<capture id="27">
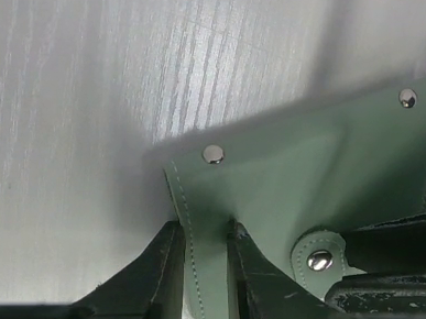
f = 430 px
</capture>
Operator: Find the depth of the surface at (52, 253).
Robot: Somewhere near 5.2 in.
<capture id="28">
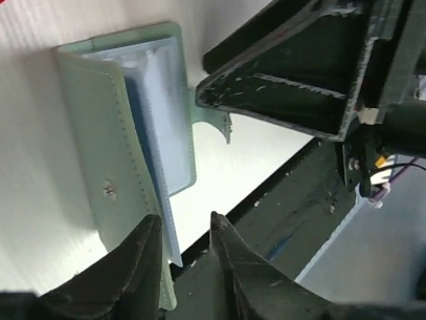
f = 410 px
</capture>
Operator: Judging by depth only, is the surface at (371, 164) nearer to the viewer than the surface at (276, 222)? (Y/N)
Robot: N.
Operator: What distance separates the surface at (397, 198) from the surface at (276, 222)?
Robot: approx 12.3 in
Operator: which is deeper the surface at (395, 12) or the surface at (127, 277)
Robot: The surface at (395, 12) is the farther one.
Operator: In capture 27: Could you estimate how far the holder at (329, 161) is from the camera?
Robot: Approximately 5.8 in.
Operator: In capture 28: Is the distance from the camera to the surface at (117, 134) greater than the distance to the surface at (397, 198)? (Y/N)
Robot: N.
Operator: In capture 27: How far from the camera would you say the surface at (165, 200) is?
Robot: That's 5.6 in.
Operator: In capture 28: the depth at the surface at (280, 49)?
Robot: It's 8.0 in away.
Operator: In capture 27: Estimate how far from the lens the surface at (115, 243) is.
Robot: Close to 5.5 in.
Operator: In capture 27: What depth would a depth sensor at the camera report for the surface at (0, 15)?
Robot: Roughly 4.1 in from the viewpoint.
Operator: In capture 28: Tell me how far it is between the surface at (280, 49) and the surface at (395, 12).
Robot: They're about 2.0 in apart.
